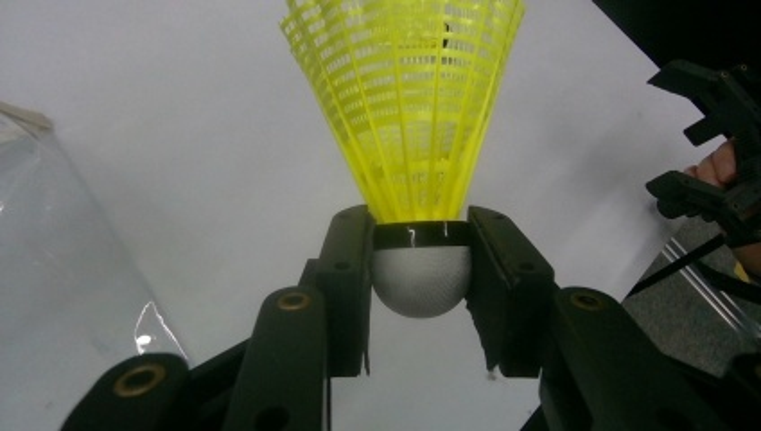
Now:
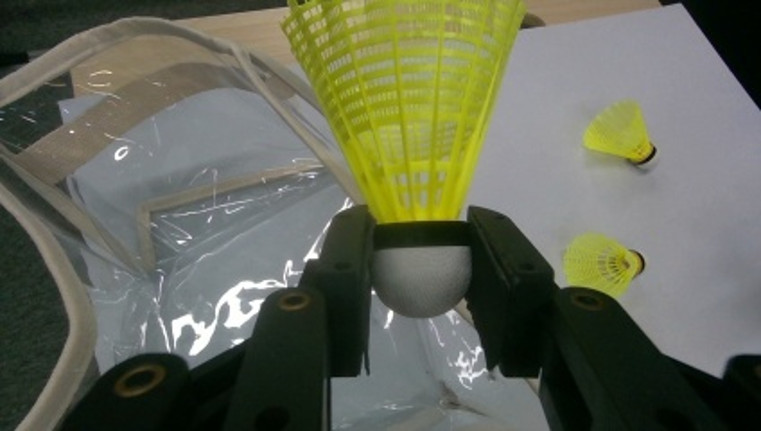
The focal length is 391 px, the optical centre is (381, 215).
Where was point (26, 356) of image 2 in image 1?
out of view
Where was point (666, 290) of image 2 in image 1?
[496, 186]
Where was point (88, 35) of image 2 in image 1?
out of view
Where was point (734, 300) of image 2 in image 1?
[568, 176]
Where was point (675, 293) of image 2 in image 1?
[506, 187]
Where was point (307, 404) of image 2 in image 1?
on the gripper
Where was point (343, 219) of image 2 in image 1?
on the gripper
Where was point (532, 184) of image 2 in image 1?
[312, 104]
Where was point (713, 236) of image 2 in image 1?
[535, 112]
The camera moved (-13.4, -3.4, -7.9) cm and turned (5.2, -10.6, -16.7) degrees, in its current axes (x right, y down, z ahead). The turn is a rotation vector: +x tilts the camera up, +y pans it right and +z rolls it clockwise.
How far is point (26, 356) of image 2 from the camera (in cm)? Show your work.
In image 1: out of view, so can't triangulate
Depth by eye ≈ 87.3 cm
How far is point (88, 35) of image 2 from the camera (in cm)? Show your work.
In image 1: out of view, so can't triangulate
Depth by eye ≈ 22.2 cm
